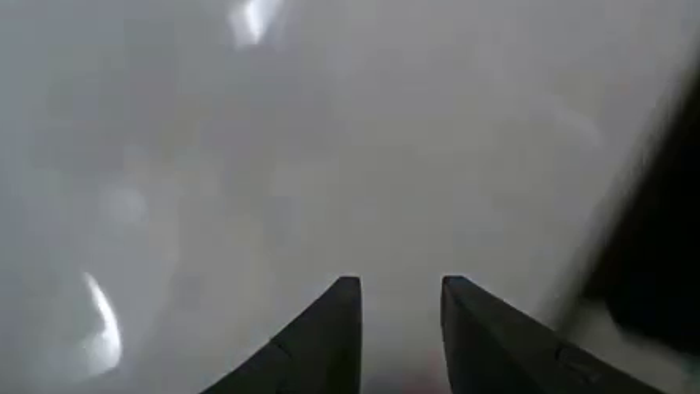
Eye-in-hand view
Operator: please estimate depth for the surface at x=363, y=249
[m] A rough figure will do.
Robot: 0.22 meters
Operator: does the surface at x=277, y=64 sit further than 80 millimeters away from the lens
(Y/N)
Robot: Y
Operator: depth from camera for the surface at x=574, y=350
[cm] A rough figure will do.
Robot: 7 centimeters
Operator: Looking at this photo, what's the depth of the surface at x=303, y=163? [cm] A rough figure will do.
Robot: 20 centimeters
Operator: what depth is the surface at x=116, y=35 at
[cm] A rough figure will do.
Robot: 16 centimeters
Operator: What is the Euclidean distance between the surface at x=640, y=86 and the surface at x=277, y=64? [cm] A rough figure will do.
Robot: 17 centimeters
